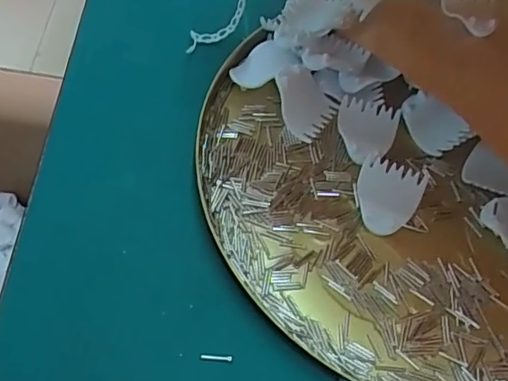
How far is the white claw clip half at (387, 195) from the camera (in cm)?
33.6
